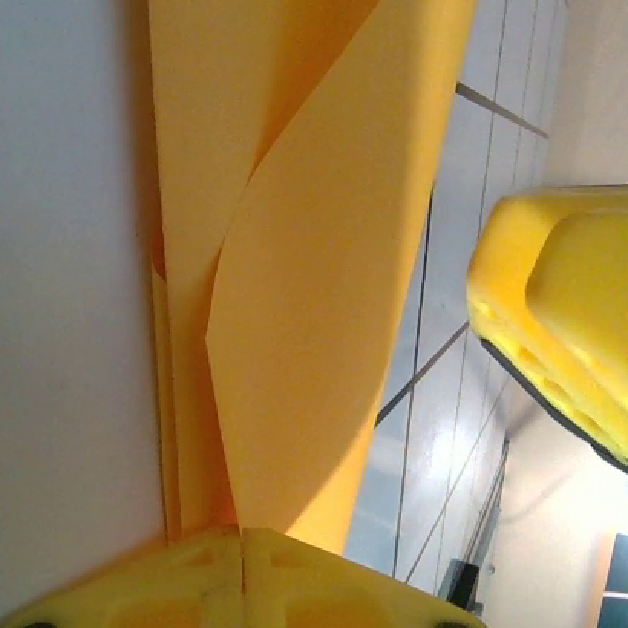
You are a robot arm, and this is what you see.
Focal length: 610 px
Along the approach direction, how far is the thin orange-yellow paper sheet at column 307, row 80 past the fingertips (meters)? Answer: 0.045 meters.
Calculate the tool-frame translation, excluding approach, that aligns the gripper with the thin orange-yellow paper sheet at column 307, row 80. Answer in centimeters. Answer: The gripper should go 1.2 centimeters to the right and 6.6 centimeters up.
